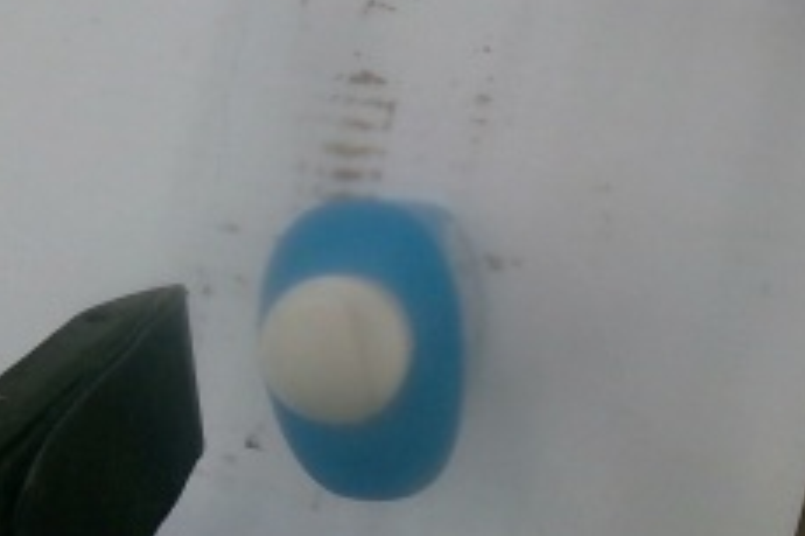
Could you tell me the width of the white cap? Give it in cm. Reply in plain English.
Something like 3.3 cm.
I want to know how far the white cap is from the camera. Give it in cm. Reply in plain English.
I'd estimate 16.3 cm.
